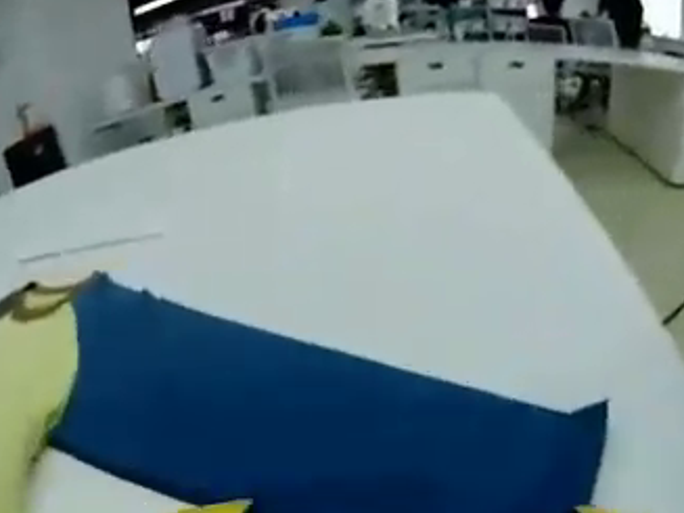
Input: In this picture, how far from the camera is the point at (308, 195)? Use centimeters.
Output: 47.4
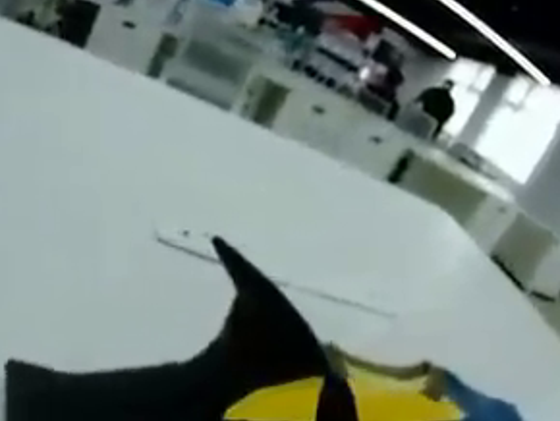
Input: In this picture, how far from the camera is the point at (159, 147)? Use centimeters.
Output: 56.6
